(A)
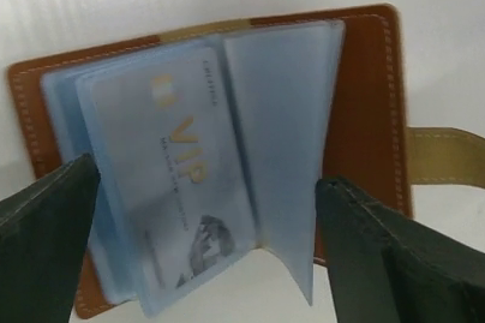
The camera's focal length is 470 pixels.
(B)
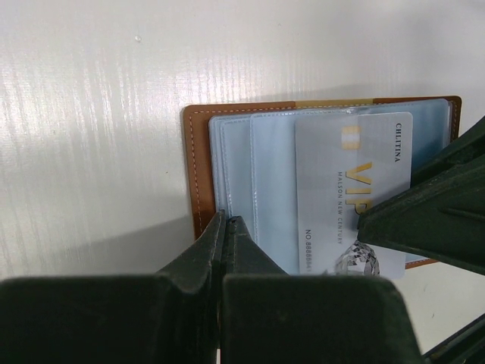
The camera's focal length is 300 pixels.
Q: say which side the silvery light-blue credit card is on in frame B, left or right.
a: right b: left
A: a
